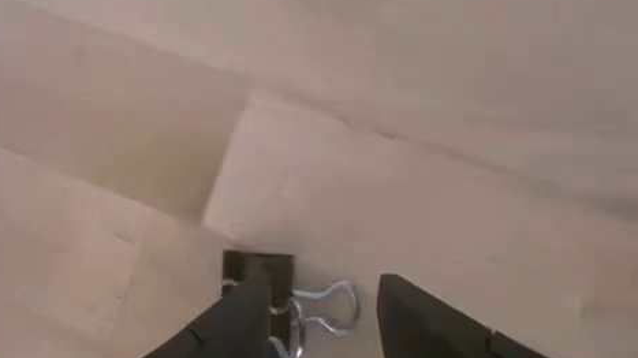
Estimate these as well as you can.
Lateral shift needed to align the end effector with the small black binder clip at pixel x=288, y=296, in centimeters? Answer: left: 1.1 centimeters
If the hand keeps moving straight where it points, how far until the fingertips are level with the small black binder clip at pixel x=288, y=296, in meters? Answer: around 0.022 meters
